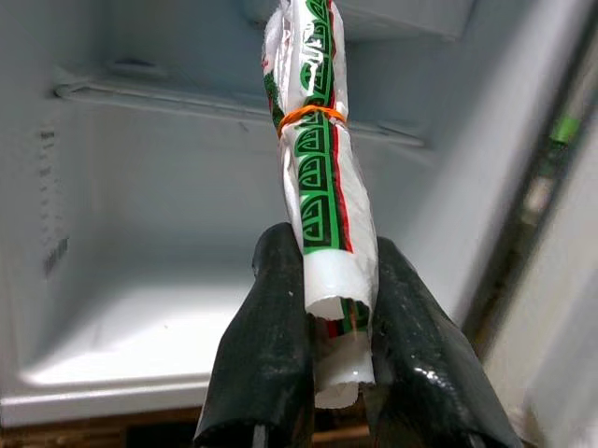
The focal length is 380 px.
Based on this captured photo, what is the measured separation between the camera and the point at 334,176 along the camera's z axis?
0.077m

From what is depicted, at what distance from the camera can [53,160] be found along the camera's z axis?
0.972ft

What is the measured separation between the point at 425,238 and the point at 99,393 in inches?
12.39

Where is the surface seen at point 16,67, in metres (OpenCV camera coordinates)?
(-0.173, -0.093, 0.232)

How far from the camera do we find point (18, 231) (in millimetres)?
251

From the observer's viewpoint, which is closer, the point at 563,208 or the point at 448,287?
the point at 563,208

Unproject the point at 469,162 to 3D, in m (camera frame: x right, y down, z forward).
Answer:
(0.152, -0.050, 0.333)

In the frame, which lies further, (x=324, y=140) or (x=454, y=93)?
(x=454, y=93)

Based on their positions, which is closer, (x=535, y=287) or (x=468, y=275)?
(x=535, y=287)

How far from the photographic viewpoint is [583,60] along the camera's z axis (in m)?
0.257

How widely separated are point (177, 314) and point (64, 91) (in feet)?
0.701

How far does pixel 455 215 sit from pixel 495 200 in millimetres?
45

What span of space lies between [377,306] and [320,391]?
0.056 ft

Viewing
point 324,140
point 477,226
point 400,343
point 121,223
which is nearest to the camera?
point 400,343

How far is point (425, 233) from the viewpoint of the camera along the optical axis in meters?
0.382

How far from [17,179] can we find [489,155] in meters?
0.349

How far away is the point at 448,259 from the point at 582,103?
0.159 m

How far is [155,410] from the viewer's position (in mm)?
299

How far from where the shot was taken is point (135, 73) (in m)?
0.431

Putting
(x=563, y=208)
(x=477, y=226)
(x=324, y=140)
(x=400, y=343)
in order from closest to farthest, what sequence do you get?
(x=400, y=343) → (x=324, y=140) → (x=563, y=208) → (x=477, y=226)

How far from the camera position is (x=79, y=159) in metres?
0.350

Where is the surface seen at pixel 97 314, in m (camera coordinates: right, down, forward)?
(-0.179, 0.085, 0.338)

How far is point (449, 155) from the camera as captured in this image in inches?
13.96
